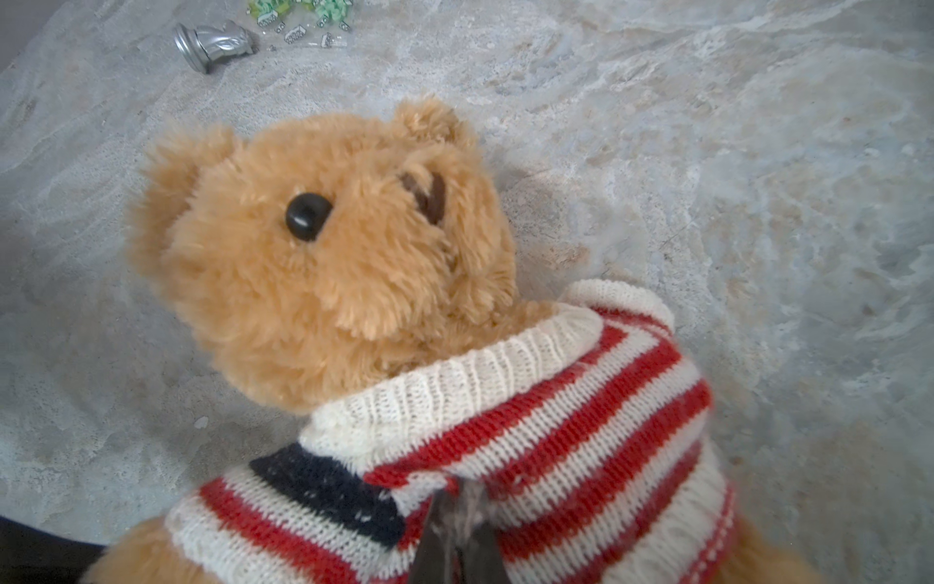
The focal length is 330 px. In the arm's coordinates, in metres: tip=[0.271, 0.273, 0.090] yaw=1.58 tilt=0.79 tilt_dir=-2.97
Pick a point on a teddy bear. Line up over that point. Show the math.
Teddy bear: pixel (322, 240)
Going straight down, the gripper lands at: (471, 469)
Error right in the image ≈ -0.038 m
Error up in the image ≈ 0.073 m
Image right, in the arm's axes = (cos(yaw), sin(yaw)) = (cos(1.58), sin(1.58)) = (-0.009, 1.000)
Image up, in the arm's axes = (-sin(yaw), cos(yaw)) = (-1.000, -0.009)
Move = error right × image right + error up × image up = -0.038 × (-0.009, 1.000) + 0.073 × (-1.000, -0.009) = (-0.073, -0.039) m
Target = tip + move = (0.271, 0.273) + (-0.073, -0.039) = (0.198, 0.234) m
Distance to move = √((-0.073)² + (-0.039)²) = 0.083 m
Lined up before the move (within 0.02 m)? 0.083 ≥ 0.02, so no
